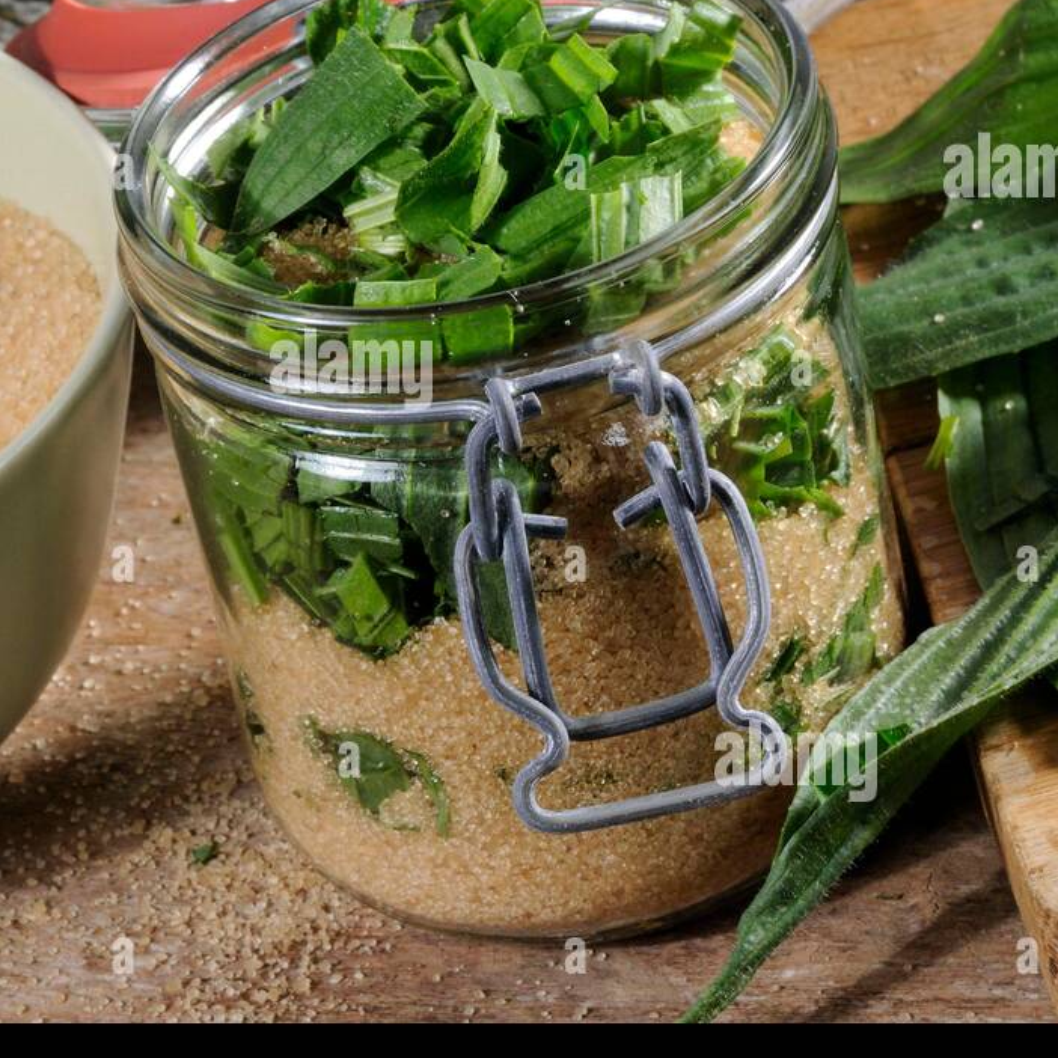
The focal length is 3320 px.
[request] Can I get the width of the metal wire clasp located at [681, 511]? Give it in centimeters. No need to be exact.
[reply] 4 cm
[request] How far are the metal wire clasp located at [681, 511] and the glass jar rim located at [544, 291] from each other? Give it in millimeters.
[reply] 31 mm
